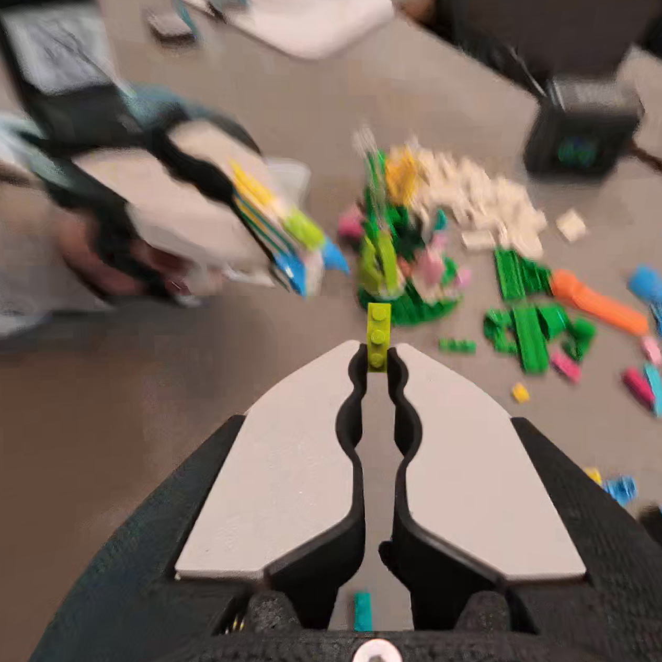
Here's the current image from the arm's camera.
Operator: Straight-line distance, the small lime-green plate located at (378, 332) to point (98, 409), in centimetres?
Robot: about 20.2 centimetres
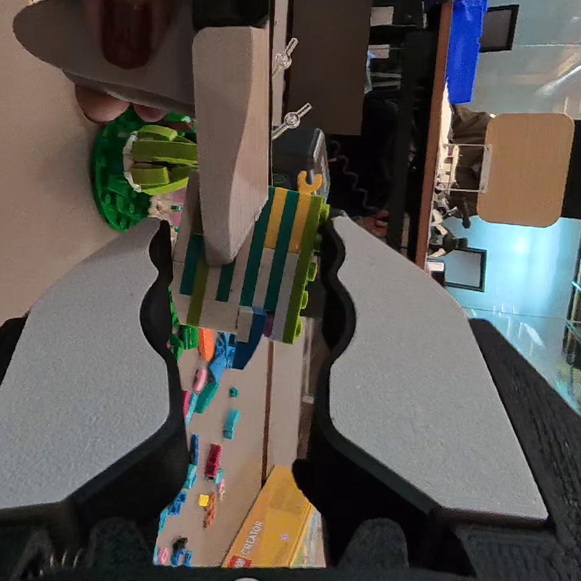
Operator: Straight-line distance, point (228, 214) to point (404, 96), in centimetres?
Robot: about 170.0 centimetres
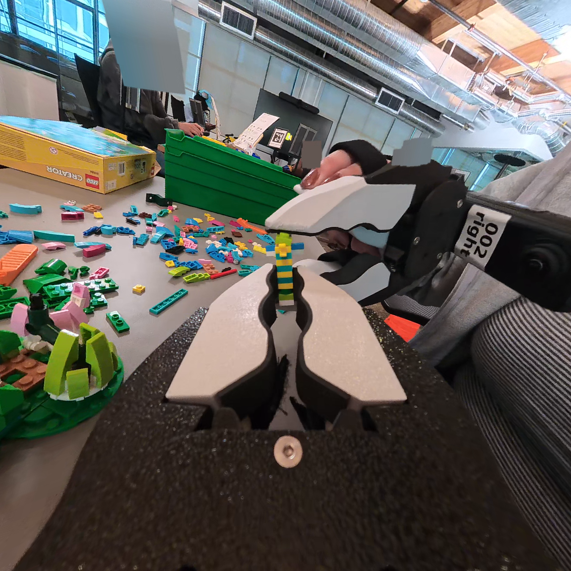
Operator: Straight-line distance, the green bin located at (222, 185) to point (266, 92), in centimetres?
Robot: about 576.2 centimetres
